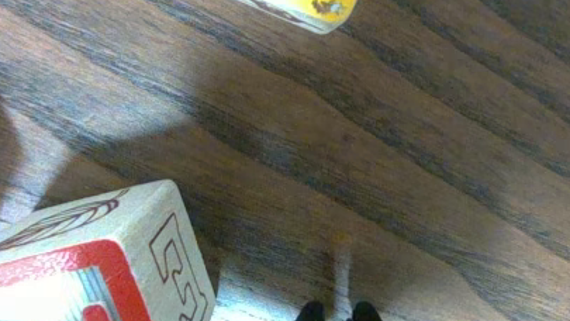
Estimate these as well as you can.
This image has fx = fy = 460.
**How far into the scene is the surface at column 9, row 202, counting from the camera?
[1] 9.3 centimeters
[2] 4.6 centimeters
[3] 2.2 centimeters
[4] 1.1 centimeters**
1

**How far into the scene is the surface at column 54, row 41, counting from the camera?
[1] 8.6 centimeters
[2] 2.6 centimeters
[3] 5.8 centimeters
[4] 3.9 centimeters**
1

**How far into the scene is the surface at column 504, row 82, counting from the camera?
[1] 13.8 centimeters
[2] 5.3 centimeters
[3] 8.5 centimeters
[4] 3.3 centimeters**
3

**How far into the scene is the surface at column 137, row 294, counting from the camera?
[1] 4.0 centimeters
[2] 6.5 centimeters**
2

